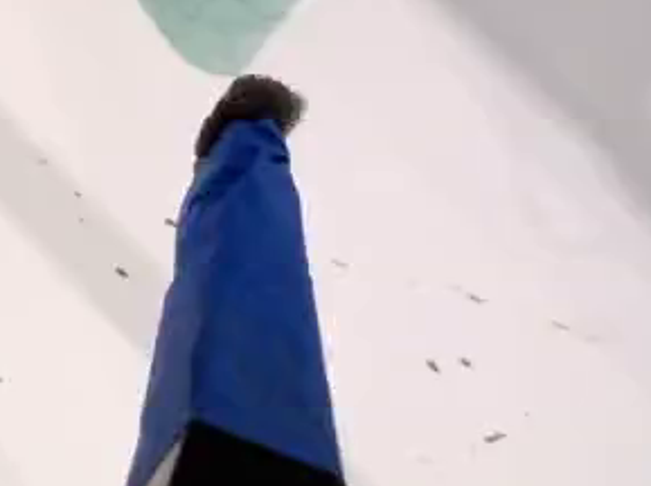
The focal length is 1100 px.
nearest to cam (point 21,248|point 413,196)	Point 413,196
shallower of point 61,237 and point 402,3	Point 402,3
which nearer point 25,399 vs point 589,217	Point 589,217
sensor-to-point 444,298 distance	0.257 m
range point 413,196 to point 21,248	0.118 m
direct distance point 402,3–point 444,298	0.073 m
